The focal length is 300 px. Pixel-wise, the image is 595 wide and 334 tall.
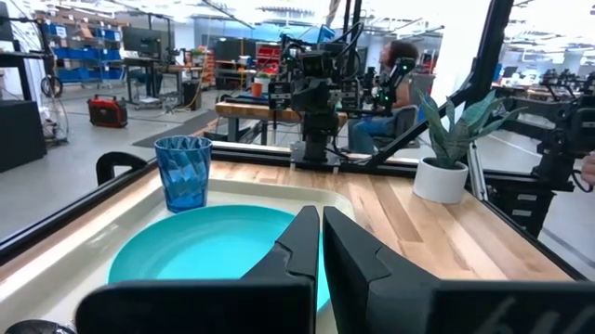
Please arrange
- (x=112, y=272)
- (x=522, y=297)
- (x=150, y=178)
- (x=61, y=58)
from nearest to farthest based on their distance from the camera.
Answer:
(x=522, y=297)
(x=112, y=272)
(x=150, y=178)
(x=61, y=58)

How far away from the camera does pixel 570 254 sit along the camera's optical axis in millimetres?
2019

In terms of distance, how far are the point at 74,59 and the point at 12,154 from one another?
9.860 feet

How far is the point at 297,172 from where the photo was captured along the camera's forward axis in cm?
73.2

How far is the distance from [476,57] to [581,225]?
8.910 feet

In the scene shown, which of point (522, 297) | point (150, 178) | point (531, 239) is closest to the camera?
point (522, 297)

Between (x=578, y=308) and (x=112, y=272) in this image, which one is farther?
(x=112, y=272)

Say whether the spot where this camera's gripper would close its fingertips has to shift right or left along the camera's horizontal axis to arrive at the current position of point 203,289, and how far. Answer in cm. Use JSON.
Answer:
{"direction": "left", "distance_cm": 2.2}

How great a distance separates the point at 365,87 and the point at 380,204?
0.235 meters

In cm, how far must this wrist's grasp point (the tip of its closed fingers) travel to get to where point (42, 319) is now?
32.5

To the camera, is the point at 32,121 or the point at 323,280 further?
the point at 32,121

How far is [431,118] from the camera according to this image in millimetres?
628

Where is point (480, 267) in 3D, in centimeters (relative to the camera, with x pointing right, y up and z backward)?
(25.5, -13.9, -42.1)

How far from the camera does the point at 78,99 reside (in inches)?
207.08

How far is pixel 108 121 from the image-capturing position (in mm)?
4015

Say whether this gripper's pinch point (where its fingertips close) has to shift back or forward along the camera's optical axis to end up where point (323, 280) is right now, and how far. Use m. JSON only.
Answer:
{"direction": "forward", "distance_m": 0.245}

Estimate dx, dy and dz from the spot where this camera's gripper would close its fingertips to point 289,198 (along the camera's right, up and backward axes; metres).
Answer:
(-0.029, -0.036, -0.472)

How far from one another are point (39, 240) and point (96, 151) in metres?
3.318

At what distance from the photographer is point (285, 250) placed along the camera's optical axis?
2.82 inches

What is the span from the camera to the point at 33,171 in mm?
2602

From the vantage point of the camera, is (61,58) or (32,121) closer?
(32,121)

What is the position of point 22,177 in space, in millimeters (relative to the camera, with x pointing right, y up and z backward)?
(-2298, -67, -2471)

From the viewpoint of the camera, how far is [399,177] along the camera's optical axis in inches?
29.62

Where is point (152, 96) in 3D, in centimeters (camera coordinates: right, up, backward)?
(-256.6, 127.4, -523.5)

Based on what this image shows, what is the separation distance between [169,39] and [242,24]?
1.267m

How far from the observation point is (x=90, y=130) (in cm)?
387.1

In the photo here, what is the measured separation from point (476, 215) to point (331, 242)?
59.8 cm
